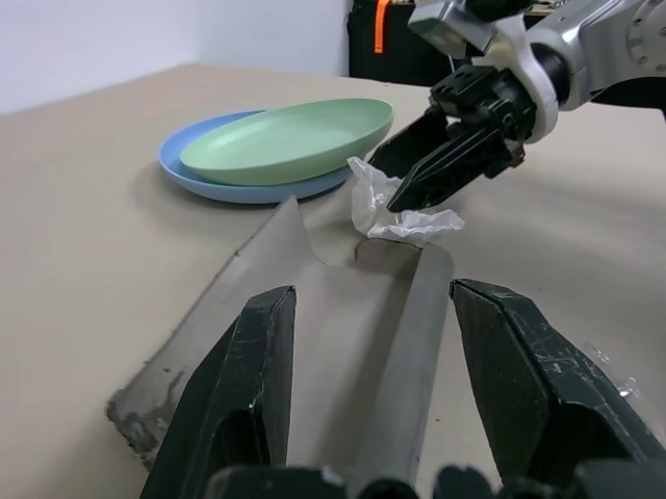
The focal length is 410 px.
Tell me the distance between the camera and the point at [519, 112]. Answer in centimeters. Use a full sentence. From where the picture was taken, the point at [519, 112] is about 23.5cm away.
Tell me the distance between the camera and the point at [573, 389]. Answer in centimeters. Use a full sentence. From where the picture was taken, the point at [573, 389] is about 6.1cm away.
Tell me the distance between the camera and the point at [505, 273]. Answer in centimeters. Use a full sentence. From where the picture was taken, the point at [505, 273] is about 23.7cm away.
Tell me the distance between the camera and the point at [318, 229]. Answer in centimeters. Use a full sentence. From where the picture was taken, the point at [318, 229] is about 28.9cm away.
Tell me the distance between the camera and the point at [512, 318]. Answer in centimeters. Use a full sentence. From where the picture was taken, the point at [512, 318] is about 7.5cm away.
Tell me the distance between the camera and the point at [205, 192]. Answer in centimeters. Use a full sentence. From where the picture was taken, the point at [205, 192] is about 31.9cm away.
